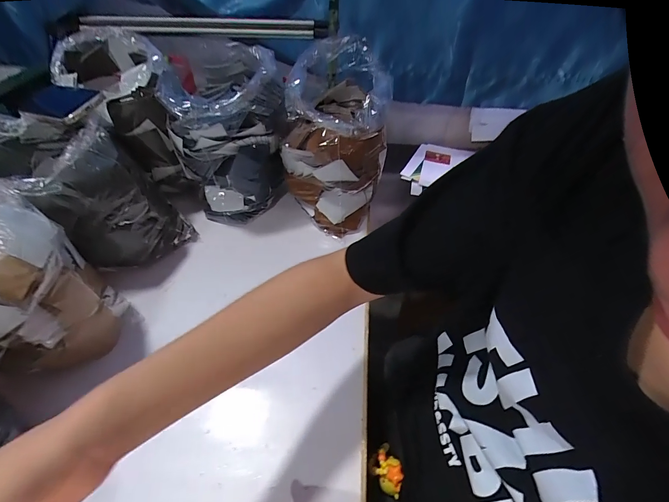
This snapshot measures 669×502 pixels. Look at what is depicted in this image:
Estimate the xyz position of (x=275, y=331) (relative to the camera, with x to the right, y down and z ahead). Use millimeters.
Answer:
(-51, 70, 291)

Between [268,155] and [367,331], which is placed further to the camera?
[268,155]

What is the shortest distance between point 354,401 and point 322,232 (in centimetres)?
30.1

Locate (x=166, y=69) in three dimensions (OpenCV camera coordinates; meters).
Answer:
(-0.279, -0.301, 0.555)

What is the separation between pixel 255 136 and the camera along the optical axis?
1.777ft

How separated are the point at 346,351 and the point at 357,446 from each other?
0.381 ft

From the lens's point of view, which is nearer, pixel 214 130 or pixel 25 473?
pixel 25 473

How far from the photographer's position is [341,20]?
127.7 cm

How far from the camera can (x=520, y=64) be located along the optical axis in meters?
1.416

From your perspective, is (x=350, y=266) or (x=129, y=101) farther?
(x=129, y=101)

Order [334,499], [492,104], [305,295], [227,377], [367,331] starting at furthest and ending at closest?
[492,104]
[367,331]
[334,499]
[305,295]
[227,377]

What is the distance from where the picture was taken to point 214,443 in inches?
15.45

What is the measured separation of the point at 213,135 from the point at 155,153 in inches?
6.42

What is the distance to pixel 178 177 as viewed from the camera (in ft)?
2.166

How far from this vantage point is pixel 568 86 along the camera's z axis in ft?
4.459

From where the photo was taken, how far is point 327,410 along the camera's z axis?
0.419m

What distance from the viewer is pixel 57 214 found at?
1.475 feet

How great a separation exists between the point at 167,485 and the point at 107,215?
1.185ft

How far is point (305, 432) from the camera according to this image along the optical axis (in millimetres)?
403

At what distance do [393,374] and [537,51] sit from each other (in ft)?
5.078

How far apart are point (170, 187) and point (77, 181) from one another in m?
0.221

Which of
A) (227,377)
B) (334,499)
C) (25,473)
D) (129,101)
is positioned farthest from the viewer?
(129,101)

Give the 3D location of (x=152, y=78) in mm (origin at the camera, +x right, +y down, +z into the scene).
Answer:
(-302, -285, 555)
